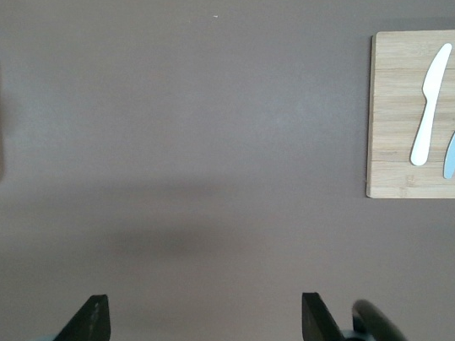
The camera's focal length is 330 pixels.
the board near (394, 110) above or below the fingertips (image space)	above
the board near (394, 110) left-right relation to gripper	right
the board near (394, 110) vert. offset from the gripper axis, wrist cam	12 cm up
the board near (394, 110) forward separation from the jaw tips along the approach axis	32 cm
